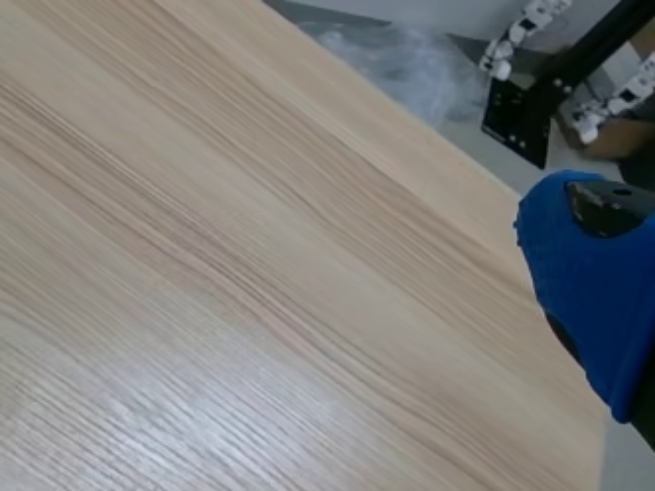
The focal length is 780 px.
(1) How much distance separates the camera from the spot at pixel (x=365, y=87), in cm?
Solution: Seen from the camera, the spot at pixel (x=365, y=87) lies at a depth of 57.2 centimetres.
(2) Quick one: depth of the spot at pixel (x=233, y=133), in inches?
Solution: The distance from the camera to the spot at pixel (x=233, y=133) is 19.1 inches.
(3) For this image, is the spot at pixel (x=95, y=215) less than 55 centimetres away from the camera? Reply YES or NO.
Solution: YES
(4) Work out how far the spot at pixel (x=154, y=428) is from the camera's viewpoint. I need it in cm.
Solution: From the viewpoint of this photo, the spot at pixel (x=154, y=428) is 36.9 centimetres away.
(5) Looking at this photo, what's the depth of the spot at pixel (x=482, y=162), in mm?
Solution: The distance between the lens and the spot at pixel (x=482, y=162) is 1871 millimetres.
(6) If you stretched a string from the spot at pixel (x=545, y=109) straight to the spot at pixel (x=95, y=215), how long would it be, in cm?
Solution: The distance from the spot at pixel (x=545, y=109) to the spot at pixel (x=95, y=215) is 170.8 centimetres.
